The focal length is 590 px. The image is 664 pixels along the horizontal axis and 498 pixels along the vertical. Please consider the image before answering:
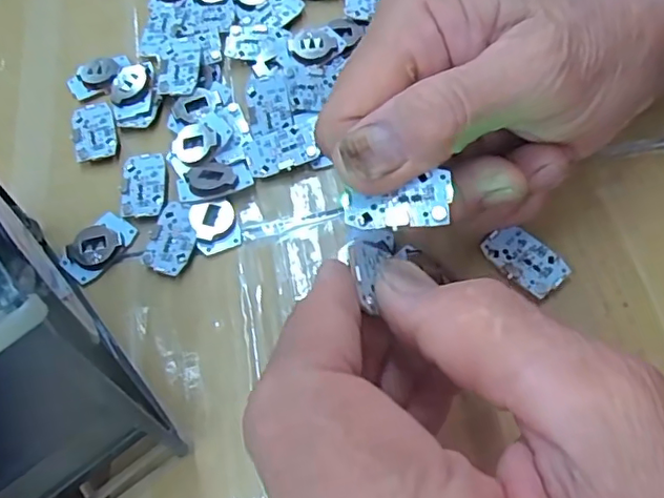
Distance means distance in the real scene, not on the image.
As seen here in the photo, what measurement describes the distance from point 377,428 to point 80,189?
0.20 m

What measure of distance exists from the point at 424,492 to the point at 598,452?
0.116 ft

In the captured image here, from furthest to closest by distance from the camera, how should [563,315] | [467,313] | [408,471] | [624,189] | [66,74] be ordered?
[66,74]
[624,189]
[563,315]
[467,313]
[408,471]

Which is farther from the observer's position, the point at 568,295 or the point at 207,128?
the point at 207,128

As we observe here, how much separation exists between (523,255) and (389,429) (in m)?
0.13

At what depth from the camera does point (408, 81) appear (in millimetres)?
172

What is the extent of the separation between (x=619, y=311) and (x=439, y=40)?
0.374ft

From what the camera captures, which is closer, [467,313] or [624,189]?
[467,313]

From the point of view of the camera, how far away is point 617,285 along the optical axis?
21.3 cm

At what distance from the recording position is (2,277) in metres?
0.10

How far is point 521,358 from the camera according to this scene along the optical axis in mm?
117

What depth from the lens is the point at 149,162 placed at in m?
0.25

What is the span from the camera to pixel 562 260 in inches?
8.40

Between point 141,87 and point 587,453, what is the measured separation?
22.7 cm

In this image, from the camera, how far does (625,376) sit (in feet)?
0.36

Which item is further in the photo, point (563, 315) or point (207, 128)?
point (207, 128)

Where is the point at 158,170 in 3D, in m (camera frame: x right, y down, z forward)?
(-0.072, -0.032, 0.245)

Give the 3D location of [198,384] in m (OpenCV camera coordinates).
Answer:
(-0.047, 0.048, 0.208)

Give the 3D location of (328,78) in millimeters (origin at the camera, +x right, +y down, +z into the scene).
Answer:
(-2, -73, 252)

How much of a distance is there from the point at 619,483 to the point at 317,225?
15.2 centimetres

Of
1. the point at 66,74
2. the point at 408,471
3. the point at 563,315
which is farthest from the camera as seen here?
the point at 66,74

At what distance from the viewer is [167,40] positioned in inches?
10.81

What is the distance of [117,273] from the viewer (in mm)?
233
